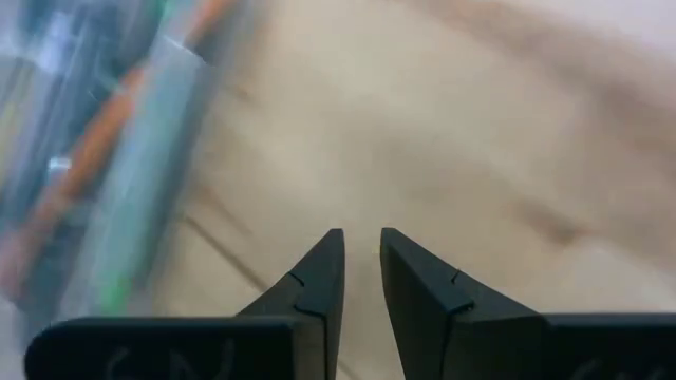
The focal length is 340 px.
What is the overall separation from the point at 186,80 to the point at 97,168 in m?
0.061

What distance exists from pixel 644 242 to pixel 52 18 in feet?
0.879

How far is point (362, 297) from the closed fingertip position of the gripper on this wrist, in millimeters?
26

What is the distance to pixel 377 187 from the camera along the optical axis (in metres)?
0.125

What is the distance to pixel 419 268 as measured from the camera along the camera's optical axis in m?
0.078

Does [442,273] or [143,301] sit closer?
[442,273]

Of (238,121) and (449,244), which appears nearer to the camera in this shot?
(449,244)

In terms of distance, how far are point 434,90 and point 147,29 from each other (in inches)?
5.12

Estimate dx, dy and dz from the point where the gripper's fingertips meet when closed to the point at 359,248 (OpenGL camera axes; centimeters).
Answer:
(-0.2, -0.3, -1.7)

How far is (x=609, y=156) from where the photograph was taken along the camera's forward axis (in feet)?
0.345

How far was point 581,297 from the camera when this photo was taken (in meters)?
0.106

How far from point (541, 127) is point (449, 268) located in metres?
0.065

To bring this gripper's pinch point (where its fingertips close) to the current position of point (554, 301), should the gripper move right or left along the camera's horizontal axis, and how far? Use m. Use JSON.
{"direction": "right", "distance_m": 0.058}

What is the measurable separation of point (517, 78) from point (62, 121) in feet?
0.660

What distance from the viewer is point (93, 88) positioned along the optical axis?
0.529 ft

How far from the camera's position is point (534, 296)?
0.109 metres

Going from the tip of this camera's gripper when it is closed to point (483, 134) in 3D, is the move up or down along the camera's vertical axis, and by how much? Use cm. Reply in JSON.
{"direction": "up", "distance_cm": 3.7}

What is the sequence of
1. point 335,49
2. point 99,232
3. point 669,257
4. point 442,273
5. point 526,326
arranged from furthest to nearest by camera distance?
point 99,232 > point 335,49 > point 669,257 > point 442,273 > point 526,326

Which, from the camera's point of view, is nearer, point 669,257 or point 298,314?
point 298,314

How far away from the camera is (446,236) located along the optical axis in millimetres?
118

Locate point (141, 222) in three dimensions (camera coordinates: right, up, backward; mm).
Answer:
(-86, -14, -151)

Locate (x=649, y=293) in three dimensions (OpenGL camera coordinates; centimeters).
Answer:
(9.3, -3.1, -10.1)

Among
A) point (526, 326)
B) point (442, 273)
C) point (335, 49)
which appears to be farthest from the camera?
point (335, 49)

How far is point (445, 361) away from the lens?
0.207ft

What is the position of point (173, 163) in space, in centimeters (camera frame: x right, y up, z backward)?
(-7.0, 1.2, -14.8)

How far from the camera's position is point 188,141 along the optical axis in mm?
146

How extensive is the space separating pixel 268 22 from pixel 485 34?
0.276ft
